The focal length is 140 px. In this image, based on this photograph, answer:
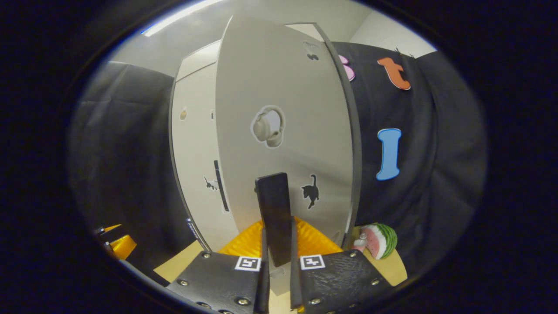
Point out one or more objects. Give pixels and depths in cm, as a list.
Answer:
- small bottle [359,240]: 42.3 cm
- watermelon-slice toy [379,240]: 41.1 cm

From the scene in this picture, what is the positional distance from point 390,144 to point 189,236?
142.8 cm

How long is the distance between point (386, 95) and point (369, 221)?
794 mm

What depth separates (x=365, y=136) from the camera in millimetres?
555

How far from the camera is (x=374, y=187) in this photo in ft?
1.94

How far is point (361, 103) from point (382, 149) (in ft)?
0.89

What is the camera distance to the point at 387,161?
1.798 feet

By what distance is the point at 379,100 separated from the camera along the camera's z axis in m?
0.50

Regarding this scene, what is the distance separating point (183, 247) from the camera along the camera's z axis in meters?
0.62

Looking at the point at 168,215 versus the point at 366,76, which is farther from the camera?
the point at 168,215

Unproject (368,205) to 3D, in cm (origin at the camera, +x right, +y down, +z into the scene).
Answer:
(47.9, 27.8, 61.4)

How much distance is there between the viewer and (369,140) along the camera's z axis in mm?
553

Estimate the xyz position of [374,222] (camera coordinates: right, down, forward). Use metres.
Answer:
(0.567, 0.419, 0.617)

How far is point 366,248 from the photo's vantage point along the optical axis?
1.470ft

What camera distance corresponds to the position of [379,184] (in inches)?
22.89

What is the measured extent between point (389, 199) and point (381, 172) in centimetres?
20.4
